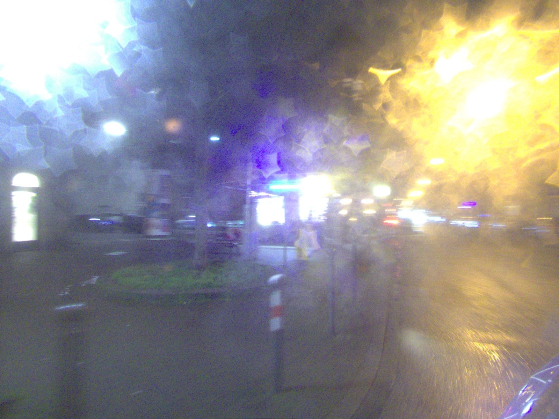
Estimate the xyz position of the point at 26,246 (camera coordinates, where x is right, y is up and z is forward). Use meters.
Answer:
(-9.01, -1.27, 11.96)

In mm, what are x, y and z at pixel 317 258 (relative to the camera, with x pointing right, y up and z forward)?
(1182, -1464, 10876)

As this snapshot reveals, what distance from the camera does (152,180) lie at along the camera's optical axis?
18.7 metres

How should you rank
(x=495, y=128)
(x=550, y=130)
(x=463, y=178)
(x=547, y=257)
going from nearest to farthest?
(x=547, y=257) < (x=550, y=130) < (x=495, y=128) < (x=463, y=178)

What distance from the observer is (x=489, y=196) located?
55.4 m

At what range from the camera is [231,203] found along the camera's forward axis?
3655 cm

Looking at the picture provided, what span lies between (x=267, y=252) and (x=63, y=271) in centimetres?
628

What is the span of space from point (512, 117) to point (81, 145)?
48416 millimetres

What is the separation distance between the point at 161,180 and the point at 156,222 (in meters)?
2.24

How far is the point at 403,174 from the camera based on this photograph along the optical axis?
72.5m

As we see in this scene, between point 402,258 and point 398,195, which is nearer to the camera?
point 402,258

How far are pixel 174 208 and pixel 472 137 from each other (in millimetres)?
58528

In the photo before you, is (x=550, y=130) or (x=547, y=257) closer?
(x=547, y=257)

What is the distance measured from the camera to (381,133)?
40.8 m

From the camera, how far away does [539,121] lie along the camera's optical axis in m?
35.5

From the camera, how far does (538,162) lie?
36.7 metres

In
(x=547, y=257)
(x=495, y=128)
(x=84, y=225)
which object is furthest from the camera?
(x=495, y=128)

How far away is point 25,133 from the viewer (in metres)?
11.6

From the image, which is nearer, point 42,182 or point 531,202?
point 42,182

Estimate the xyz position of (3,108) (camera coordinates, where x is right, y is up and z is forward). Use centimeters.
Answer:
(-908, 320, 1096)

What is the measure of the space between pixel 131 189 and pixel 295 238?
3579 cm

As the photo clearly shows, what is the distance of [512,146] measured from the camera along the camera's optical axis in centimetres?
4412

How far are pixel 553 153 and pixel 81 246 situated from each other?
125 ft
